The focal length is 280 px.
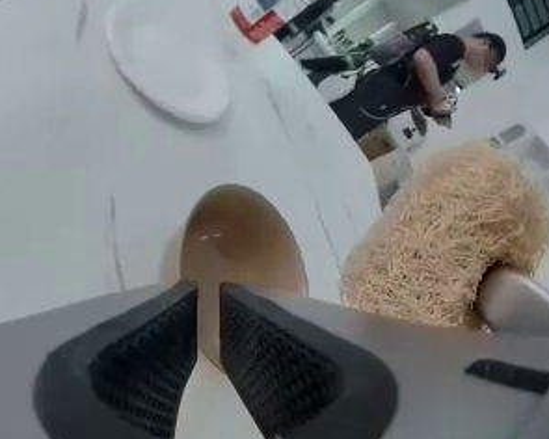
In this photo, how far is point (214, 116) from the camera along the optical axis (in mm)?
248

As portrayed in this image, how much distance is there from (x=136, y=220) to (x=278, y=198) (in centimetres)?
18.4

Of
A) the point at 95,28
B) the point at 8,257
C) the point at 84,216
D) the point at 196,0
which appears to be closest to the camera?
the point at 8,257

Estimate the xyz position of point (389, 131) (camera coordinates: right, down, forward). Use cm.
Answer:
(123.9, -87.0, 285.5)

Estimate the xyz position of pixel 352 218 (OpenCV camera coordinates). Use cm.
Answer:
(14.0, 0.1, 52.0)

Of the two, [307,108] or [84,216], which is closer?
[84,216]

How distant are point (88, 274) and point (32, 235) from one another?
0.036 m

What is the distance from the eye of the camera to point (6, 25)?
0.324 ft

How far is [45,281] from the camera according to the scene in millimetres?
112

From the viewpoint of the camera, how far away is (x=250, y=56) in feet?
1.294

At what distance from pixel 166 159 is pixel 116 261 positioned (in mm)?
89

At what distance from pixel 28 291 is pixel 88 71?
15.2 cm

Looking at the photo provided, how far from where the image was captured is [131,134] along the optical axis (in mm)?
175

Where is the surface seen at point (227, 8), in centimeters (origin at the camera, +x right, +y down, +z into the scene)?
(-6.7, -36.5, 39.6)

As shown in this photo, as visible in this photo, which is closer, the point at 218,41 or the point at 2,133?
the point at 2,133

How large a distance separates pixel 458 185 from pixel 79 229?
18.1 centimetres

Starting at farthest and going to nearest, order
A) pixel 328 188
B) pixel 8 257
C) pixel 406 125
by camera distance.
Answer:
pixel 406 125 → pixel 328 188 → pixel 8 257

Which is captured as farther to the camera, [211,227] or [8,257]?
[211,227]

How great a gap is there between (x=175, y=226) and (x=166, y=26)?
0.721ft

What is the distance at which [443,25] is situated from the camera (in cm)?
279.5

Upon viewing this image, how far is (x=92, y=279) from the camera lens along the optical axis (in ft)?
0.437

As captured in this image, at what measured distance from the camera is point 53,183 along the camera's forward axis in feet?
0.403

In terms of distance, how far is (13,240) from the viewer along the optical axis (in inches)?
4.00
